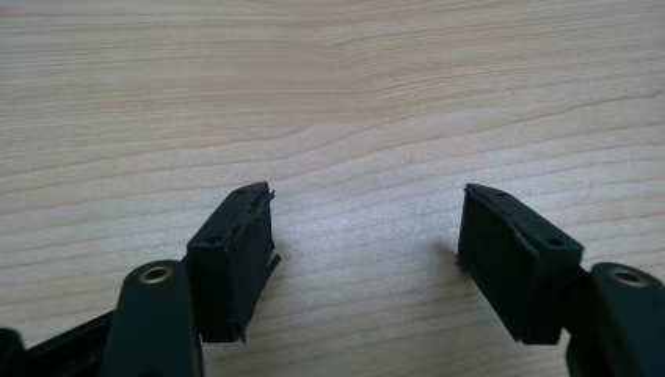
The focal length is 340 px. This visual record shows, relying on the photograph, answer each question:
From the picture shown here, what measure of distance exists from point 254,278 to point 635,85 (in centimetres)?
18.2

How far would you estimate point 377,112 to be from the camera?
140mm

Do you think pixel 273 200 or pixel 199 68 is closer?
pixel 273 200

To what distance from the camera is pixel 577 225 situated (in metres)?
0.12

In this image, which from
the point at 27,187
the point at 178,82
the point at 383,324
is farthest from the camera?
the point at 178,82

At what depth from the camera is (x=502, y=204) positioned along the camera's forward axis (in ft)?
0.25

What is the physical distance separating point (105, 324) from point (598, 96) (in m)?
0.19

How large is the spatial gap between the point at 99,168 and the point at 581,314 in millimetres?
147

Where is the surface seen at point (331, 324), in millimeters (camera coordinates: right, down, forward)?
(0, 39, 98)

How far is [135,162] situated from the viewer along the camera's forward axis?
0.12 metres

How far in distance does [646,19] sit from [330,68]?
0.553 feet

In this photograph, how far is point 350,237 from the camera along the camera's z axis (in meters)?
0.11

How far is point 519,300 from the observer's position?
6.7cm

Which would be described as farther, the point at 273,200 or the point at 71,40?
the point at 71,40

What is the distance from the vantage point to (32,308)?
3.90 inches

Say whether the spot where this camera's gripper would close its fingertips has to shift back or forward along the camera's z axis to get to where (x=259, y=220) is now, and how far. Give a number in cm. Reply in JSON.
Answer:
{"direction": "back", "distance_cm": 3.3}

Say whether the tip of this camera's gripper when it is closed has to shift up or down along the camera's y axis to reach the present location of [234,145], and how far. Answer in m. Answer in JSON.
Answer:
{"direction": "up", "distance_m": 0.024}

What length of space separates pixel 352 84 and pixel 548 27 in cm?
11.0

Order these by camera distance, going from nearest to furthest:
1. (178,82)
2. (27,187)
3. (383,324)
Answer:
1. (383,324)
2. (27,187)
3. (178,82)

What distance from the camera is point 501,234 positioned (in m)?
0.07

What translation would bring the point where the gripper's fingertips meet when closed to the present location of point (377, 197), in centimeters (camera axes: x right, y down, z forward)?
(0.6, -0.5, 0.6)

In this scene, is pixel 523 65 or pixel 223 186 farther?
pixel 523 65

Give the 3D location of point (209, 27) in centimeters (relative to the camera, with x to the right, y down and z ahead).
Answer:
(-6.0, -7.9, 16.5)

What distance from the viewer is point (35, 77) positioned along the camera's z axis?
146mm

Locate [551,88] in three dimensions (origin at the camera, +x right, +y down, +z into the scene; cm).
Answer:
(9.6, -4.4, 14.8)

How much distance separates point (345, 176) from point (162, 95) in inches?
3.38

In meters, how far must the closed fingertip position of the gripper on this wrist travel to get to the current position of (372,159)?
0.02
